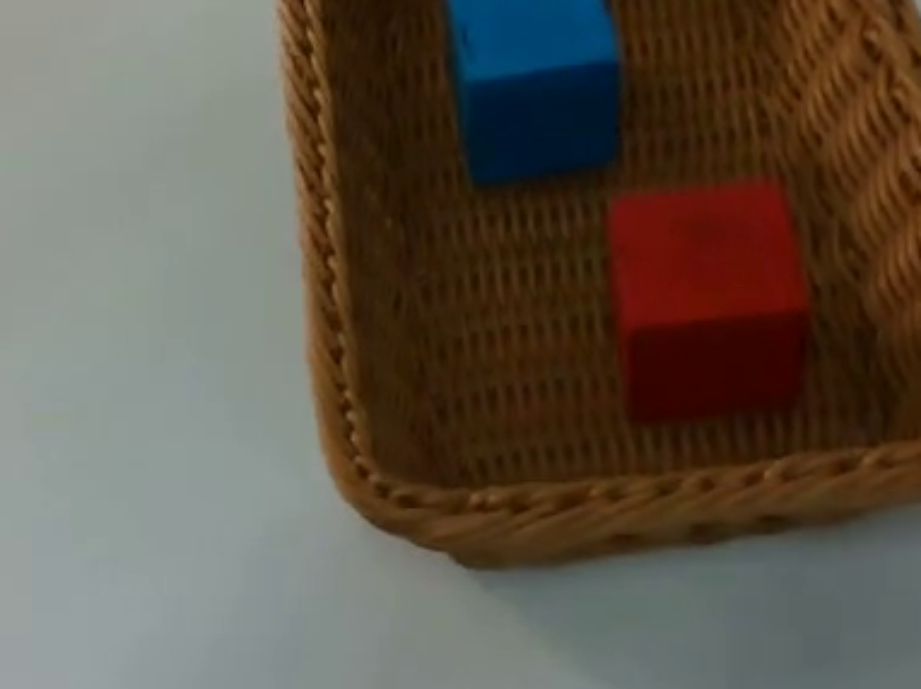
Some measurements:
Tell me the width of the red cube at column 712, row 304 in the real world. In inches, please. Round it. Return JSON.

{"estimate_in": 2}

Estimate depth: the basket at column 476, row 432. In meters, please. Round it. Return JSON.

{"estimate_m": 0.45}

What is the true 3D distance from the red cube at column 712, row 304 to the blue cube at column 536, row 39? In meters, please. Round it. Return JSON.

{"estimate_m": 0.12}

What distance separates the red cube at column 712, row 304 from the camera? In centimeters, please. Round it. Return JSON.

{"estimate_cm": 41}

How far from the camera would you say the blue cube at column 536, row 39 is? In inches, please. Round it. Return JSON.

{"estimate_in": 18}

